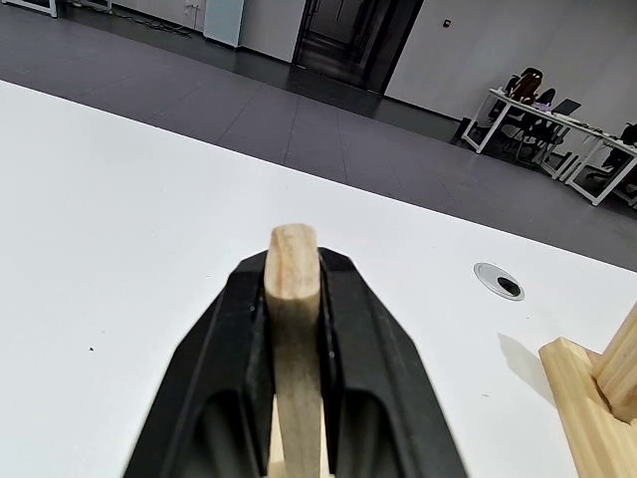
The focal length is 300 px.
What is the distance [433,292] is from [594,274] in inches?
13.55

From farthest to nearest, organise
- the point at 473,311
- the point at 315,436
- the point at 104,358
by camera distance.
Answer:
1. the point at 473,311
2. the point at 104,358
3. the point at 315,436

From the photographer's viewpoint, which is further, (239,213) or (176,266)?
(239,213)

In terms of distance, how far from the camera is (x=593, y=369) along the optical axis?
245 mm

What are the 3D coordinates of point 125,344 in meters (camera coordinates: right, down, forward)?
(-0.116, 0.058, 0.186)

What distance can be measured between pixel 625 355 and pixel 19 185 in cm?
50.8

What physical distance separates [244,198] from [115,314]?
0.629ft

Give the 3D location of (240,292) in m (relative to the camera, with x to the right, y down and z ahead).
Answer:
(-0.017, 0.010, 0.070)

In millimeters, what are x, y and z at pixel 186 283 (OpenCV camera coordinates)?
(-99, 26, 235)

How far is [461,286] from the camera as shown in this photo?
0.34 metres

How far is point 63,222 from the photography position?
0.25 metres

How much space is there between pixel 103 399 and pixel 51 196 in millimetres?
204

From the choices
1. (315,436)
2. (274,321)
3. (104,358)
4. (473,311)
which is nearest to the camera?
(274,321)

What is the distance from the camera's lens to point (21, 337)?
171mm

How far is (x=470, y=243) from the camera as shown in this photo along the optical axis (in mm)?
429

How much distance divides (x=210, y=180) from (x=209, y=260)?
141 mm

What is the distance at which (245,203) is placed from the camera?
347mm

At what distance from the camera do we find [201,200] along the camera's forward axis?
12.87 inches

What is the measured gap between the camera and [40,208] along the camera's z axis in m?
0.25

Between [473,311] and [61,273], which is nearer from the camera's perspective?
[61,273]

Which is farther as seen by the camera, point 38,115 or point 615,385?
point 38,115

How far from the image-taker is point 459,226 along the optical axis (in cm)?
46.3

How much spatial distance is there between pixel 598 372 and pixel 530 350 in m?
0.05
